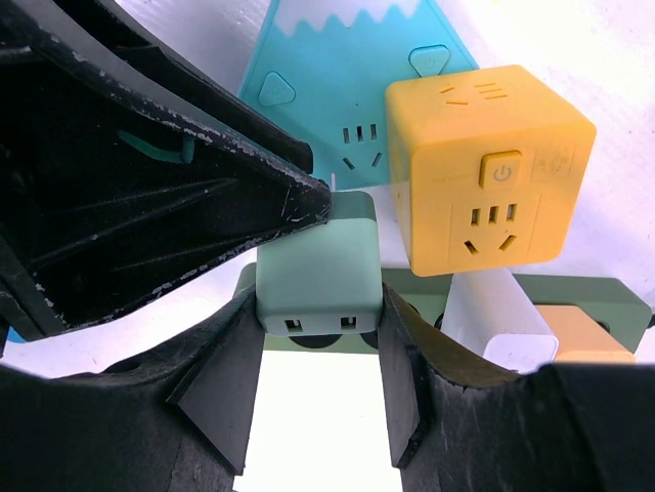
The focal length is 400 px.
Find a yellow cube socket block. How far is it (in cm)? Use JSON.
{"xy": [489, 151], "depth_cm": 12.7}
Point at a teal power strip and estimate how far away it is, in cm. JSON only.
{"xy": [325, 60], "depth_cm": 16.5}
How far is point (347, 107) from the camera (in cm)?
17.6
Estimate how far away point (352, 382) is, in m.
0.296
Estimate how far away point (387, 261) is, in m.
0.252
